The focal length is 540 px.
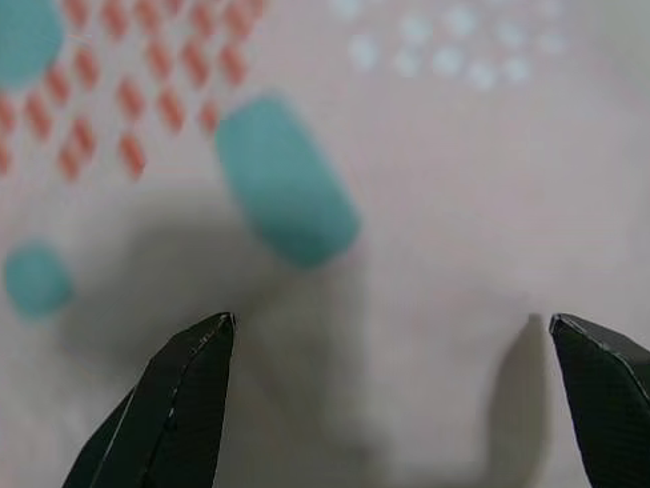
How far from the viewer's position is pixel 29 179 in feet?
0.390

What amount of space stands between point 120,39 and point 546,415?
0.123 meters

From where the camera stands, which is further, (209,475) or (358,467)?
(358,467)

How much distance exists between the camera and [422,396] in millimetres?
117

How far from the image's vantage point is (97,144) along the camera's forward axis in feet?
0.382

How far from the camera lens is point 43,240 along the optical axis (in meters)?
0.117

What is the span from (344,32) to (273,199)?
3.8 centimetres

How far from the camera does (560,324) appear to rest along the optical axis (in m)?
0.103

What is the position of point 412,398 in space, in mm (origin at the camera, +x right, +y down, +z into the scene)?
(19, 34, 117)

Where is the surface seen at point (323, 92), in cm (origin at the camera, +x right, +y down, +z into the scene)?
(0.0, -3.2, 11.4)

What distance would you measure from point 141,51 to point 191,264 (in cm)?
4.6

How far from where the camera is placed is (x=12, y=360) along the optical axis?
0.402 feet

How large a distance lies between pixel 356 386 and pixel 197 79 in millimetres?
73

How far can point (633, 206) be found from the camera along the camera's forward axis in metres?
0.119

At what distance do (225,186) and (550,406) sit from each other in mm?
86

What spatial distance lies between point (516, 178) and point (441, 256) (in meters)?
0.024

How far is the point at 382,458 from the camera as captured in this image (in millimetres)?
119

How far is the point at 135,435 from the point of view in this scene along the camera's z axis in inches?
2.92

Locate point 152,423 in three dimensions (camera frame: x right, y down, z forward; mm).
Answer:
(-24, 25, 75)
